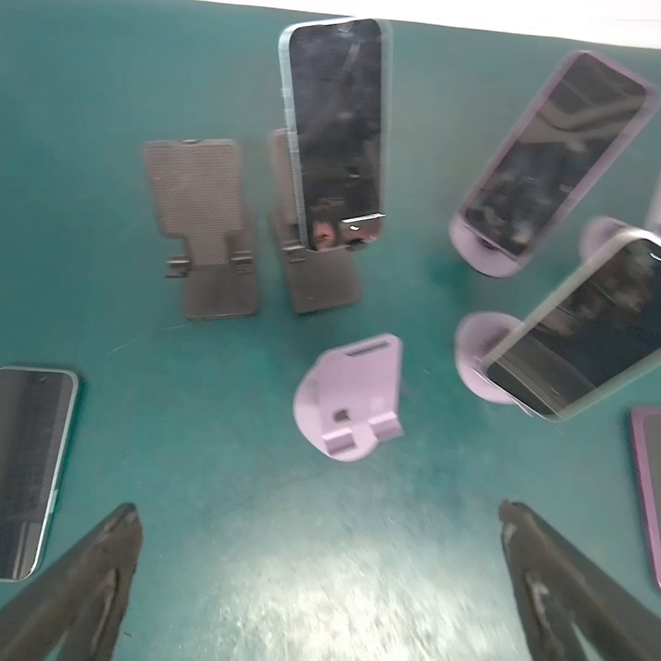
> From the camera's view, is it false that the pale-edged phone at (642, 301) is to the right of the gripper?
no
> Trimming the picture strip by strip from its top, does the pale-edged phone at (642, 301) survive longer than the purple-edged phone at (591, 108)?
yes
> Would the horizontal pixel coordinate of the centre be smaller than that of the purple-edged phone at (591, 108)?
yes
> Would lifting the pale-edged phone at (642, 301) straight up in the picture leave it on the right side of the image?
yes
